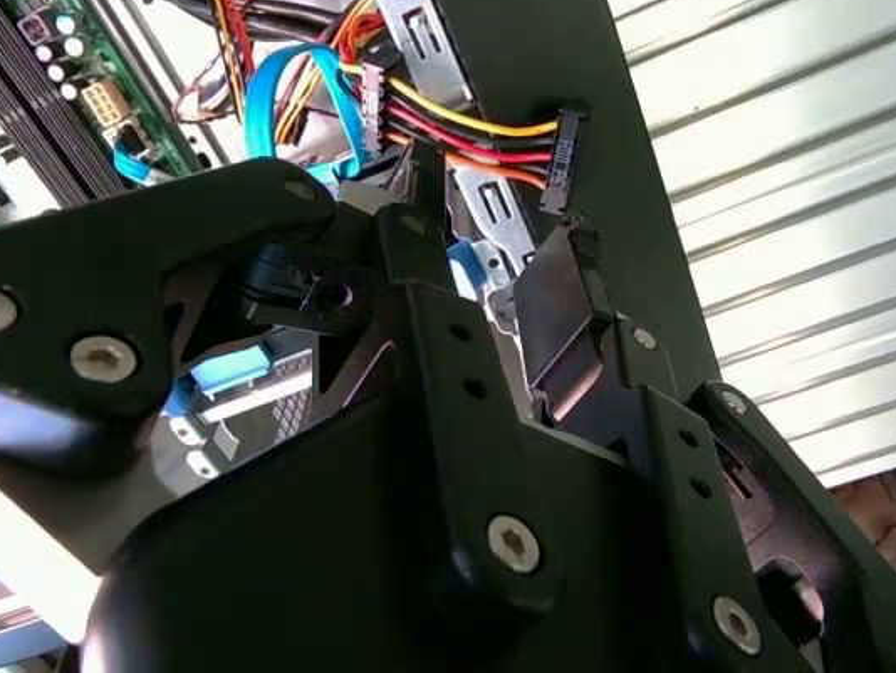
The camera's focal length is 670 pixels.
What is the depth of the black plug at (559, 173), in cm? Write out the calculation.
Real span ≈ 2.5 cm
Endpoints: (551, 214), (574, 109)
Span in pixels = √((574 - 551)² + (214 - 109)²) = 107 px
Distance from the camera = focal length × real span / span in pixels = 670 × 2.5 / 107 = 15.7 cm
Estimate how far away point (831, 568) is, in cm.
9.3
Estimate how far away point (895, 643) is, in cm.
8.1
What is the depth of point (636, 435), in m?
0.096
